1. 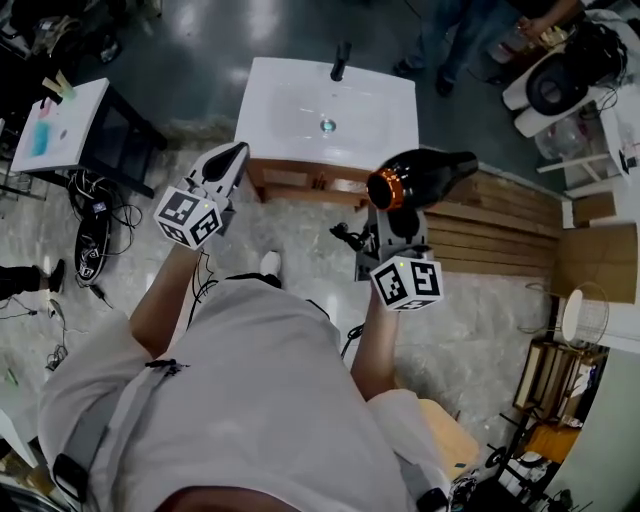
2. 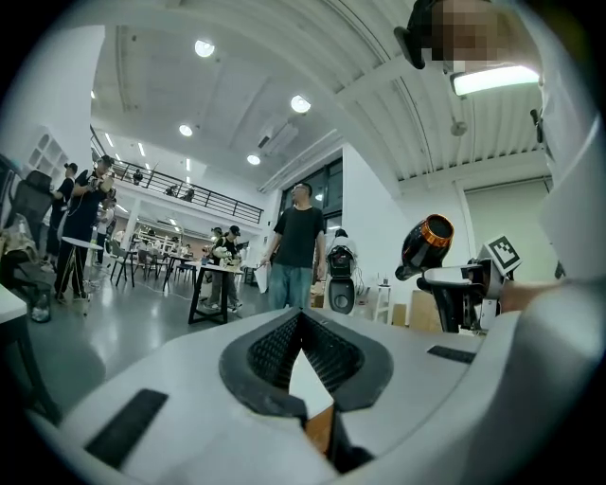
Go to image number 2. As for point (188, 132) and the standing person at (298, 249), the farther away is point (188, 132).
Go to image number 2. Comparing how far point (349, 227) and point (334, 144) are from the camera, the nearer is point (349, 227).
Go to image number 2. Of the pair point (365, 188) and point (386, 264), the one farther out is point (365, 188).
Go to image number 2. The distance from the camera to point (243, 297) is 11 feet.
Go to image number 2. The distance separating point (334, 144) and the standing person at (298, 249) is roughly 14 feet.
